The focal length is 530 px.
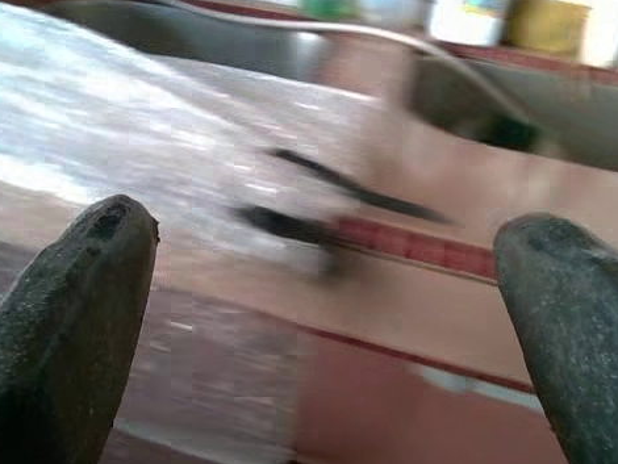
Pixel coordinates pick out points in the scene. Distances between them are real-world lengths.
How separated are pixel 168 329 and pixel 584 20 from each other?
0.660 metres

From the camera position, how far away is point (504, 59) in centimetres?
69.2

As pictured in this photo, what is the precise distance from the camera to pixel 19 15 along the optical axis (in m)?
0.422

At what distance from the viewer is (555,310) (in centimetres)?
8.4

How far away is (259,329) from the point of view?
30.8 cm

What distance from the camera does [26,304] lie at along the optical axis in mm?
64

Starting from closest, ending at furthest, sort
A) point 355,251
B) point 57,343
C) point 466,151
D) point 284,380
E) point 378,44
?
point 57,343
point 355,251
point 284,380
point 466,151
point 378,44

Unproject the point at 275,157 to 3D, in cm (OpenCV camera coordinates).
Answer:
(-2.1, -4.5, 31.5)

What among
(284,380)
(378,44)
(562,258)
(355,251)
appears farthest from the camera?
(378,44)

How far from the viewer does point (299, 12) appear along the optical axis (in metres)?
0.738

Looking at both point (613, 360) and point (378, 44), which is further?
point (378, 44)

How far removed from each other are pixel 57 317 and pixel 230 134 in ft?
0.895

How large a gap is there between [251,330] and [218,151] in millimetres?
106

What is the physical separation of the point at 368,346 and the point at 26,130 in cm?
24.5

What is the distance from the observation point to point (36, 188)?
28.3cm

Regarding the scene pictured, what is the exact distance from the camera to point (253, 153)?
31.5 cm

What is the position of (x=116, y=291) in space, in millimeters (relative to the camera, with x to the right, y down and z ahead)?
(-29, 9, 79)

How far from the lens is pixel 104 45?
390mm

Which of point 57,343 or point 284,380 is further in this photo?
point 284,380

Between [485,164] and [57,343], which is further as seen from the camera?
[485,164]

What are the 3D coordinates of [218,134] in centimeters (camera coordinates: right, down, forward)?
(-5.7, -6.1, 32.4)

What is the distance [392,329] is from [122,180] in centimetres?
17.3

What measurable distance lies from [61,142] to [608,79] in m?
0.661
